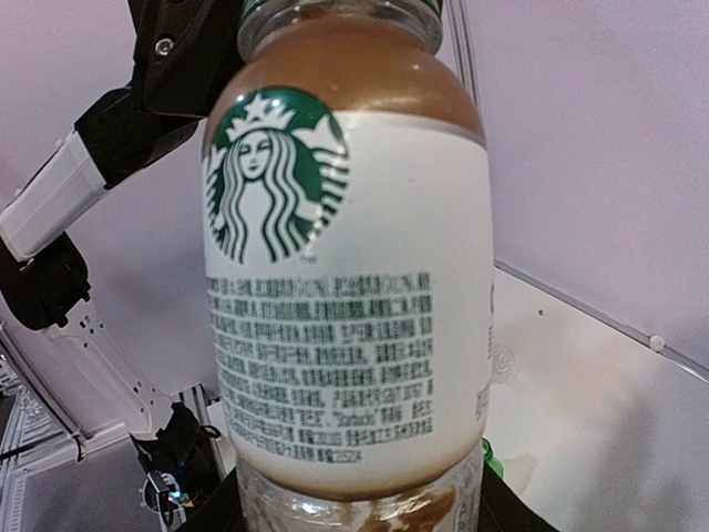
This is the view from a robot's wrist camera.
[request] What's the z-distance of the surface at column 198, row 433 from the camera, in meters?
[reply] 0.525 meters
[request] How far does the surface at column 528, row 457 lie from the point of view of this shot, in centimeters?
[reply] 43.5 centimeters
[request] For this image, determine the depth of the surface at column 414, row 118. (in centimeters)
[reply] 4.7 centimeters
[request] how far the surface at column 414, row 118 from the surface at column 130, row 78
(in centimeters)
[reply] 59.1 centimeters
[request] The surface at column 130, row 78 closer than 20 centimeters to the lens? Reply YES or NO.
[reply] NO
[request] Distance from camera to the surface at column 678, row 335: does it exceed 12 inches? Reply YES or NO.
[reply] YES
